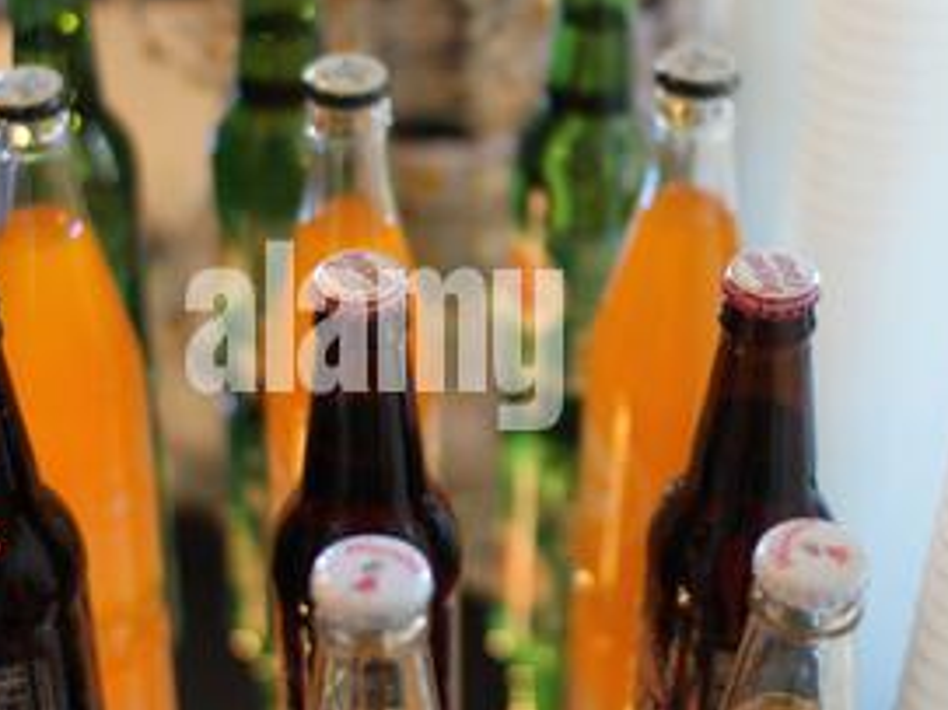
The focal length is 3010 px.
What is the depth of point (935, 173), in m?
0.814
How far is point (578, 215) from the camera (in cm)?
95.6
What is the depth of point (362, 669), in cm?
69.6
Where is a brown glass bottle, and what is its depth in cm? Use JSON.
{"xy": [725, 515], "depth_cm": 78.5}
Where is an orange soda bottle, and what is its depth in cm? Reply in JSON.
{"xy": [645, 424], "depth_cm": 86.8}
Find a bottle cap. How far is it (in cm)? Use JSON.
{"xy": [372, 585], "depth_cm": 67.9}
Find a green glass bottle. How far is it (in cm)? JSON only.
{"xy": [260, 218], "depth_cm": 95.4}
